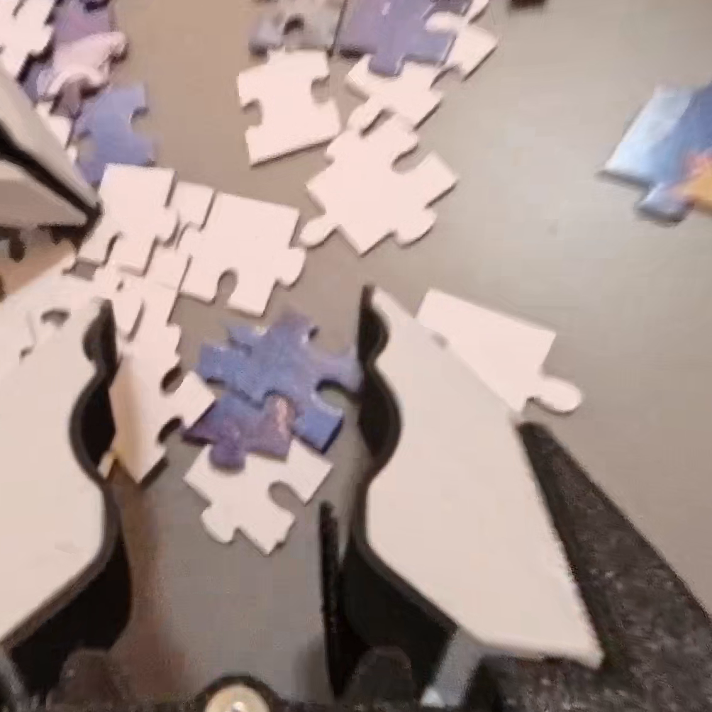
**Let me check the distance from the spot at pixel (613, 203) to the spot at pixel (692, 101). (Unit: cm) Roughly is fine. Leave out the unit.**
3

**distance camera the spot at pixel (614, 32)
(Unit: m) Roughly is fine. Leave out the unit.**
0.16

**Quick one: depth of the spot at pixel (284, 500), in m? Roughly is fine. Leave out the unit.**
0.15

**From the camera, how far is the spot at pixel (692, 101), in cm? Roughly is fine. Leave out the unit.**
16

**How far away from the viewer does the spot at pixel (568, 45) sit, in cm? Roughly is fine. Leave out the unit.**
17

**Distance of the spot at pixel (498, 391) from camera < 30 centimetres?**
Yes.

